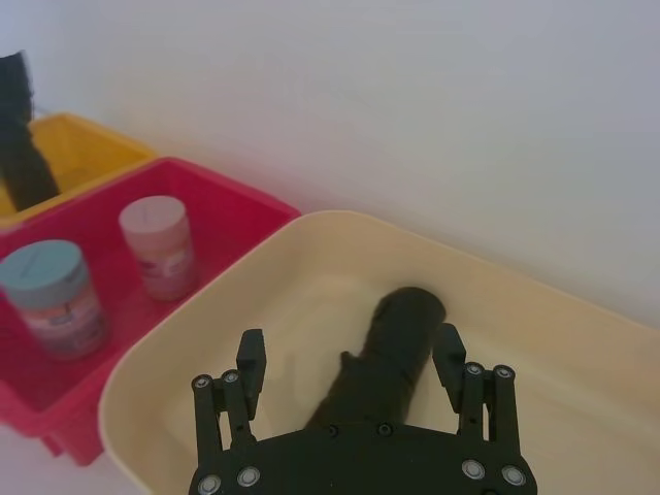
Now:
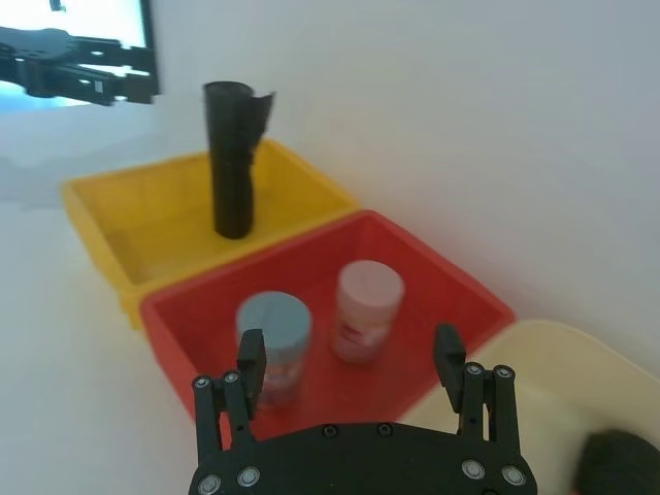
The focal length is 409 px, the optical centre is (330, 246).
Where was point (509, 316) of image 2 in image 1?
[295, 214]
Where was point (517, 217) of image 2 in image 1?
[295, 130]
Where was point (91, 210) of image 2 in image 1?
out of view
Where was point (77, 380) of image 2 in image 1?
out of view
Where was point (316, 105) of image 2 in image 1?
[106, 69]
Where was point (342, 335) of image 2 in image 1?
[144, 272]
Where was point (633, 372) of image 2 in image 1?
[400, 235]
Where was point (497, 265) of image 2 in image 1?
[297, 181]
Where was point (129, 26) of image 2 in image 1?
out of view
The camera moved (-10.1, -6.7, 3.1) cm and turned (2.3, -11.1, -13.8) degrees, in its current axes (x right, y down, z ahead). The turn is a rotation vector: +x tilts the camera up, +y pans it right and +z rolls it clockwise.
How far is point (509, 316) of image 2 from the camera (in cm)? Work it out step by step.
Same point in image 1: (295, 214)
Lens distortion: small
Corrected for the turn = (295, 214) rotated by (-2.3, 11.1, 13.8) degrees = (380, 232)
Parallax in x = 380 - 509 = -129 px
Pixels from centre = 380 - 330 = 50 px
Depth = (focal length * move right - pixels from centre * move ahead) / parallax = (409 * (-10.1) - 50 * 3.1) / (-129) = (-4130.9 - 155) / (-129) = -4285.9 / (-129) = 33.2 cm
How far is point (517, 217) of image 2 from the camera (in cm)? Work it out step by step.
Same point in image 1: (295, 130)
Lens distortion: small
Corrected for the turn = (295, 130) rotated by (-2.3, 11.1, 13.8) degrees = (400, 151)
Parallax in x = 400 - 517 = -117 px
Pixels from centre = 400 - 330 = 70 px
Depth = (focal length * move right - pixels from centre * move ahead) / parallax = (409 * (-10.1) - 70 * 3.1) / (-117) = (-4130.9 - 217) / (-117) = -4347.9 / (-117) = 37.2 cm
